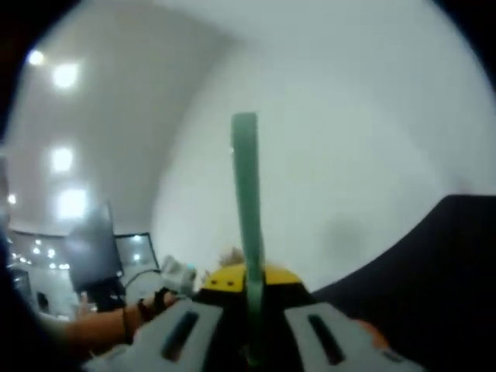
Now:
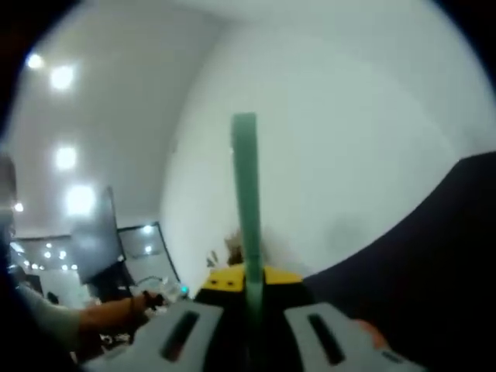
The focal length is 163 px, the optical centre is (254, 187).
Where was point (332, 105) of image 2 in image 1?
[329, 138]
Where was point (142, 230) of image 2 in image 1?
[132, 239]
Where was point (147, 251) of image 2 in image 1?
[136, 259]
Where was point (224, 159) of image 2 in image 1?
[221, 179]
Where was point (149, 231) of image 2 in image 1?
[139, 240]
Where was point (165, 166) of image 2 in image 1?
[159, 177]
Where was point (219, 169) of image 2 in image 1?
[215, 189]
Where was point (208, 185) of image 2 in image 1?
[204, 203]
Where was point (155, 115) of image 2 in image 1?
[153, 127]
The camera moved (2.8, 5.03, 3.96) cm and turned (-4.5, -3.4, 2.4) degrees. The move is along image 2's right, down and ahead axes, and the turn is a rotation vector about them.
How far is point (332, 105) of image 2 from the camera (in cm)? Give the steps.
Match in image 1: (329, 138)
Lens distortion: too large to triangulate
Depth by eye ≈ 46.7 cm
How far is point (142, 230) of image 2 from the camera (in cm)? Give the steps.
Match in image 1: (132, 239)
Lens distortion: too large to triangulate
Depth by eye ≈ 223.4 cm
